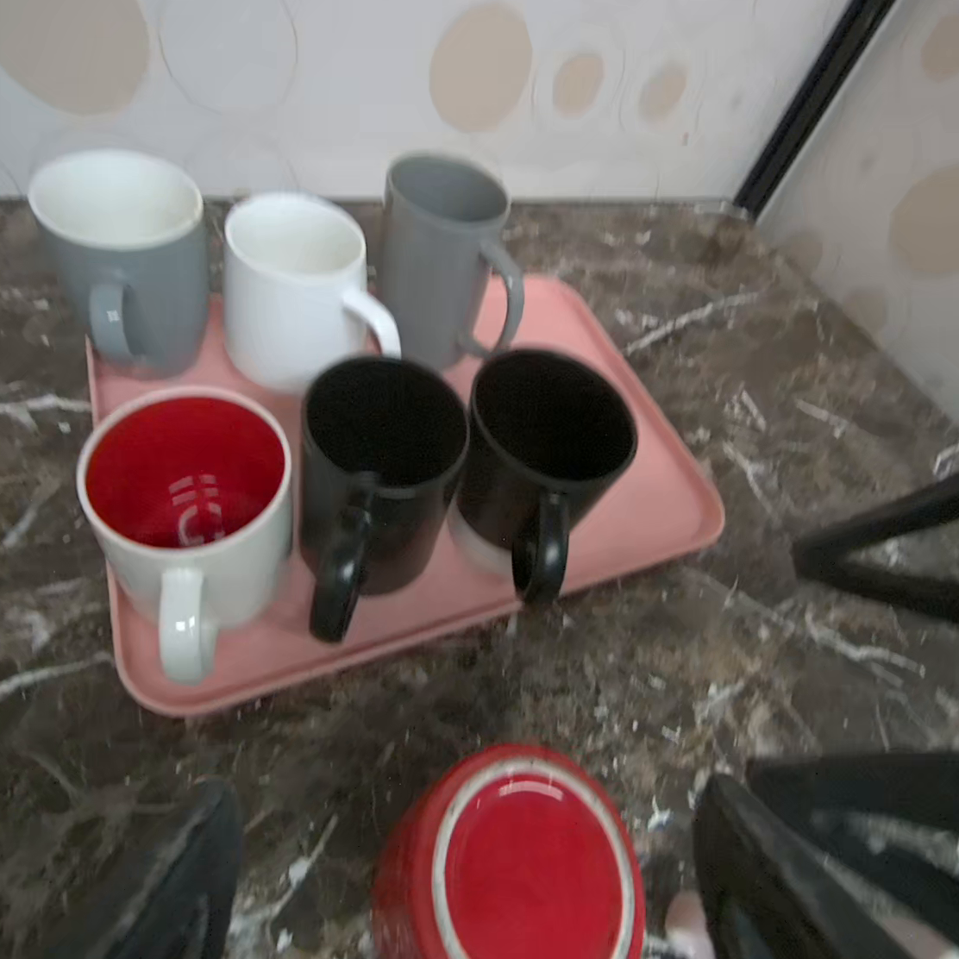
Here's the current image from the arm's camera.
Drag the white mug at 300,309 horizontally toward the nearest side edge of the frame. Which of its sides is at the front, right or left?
left
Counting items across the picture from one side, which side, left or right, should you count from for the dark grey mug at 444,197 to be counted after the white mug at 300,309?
left
